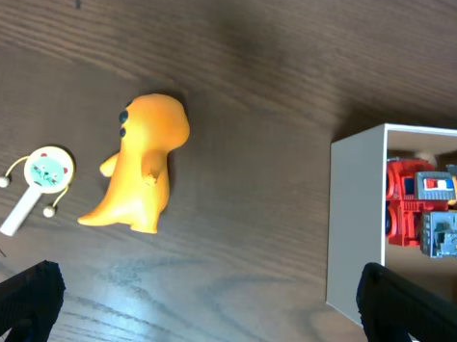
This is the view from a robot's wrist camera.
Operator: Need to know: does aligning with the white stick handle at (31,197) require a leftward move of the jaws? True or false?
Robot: True
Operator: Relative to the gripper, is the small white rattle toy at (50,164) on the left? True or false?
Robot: True
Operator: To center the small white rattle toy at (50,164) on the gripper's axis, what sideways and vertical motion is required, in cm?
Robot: Left by 16.7 cm, down by 7.1 cm
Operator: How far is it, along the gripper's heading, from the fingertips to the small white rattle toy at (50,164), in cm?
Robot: 23.2 cm
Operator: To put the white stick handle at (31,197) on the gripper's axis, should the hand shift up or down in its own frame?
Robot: Down
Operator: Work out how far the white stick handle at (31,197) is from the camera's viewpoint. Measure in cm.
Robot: 32.9 cm
